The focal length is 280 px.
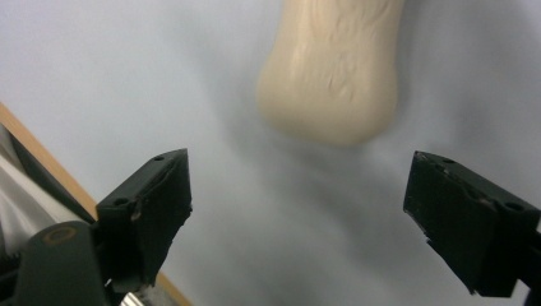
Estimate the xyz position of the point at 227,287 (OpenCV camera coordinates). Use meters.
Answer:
(-0.025, 0.081, 0.166)

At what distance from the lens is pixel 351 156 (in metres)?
0.13

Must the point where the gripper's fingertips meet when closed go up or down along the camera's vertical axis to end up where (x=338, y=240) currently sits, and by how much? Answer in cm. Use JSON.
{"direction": "down", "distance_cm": 3.9}

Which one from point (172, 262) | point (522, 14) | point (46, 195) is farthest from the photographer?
point (46, 195)

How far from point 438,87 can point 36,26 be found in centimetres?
18.9

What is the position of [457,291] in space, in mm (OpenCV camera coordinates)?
(98, 73, 144)

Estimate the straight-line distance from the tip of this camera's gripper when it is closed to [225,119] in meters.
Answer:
0.04

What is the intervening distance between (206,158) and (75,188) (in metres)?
0.08

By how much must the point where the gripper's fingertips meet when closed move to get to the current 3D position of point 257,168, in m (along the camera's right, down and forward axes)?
(-0.015, 0.002, 0.027)

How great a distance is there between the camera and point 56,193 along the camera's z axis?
0.685ft

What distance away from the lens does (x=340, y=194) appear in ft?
0.45

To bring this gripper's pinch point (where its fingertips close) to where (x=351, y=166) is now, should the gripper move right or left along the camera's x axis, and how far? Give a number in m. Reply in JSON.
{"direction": "right", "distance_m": 0.030}

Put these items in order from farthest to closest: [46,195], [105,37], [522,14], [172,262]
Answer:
[46,195], [172,262], [105,37], [522,14]

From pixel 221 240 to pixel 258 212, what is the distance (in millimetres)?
29

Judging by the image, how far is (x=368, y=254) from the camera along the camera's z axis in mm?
145

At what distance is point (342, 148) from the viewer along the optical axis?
0.13 m

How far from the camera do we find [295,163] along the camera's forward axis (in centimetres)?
13.6

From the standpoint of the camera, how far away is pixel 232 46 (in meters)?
0.12

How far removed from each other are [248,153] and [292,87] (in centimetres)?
5.1

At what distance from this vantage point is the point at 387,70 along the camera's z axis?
90 mm

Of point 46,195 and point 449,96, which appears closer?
point 449,96

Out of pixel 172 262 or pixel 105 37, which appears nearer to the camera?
pixel 105 37

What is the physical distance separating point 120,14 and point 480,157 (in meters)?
0.17

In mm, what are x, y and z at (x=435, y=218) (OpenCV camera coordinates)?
(49, 19, 81)

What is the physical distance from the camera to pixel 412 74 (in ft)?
0.38

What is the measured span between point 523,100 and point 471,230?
3.20 inches
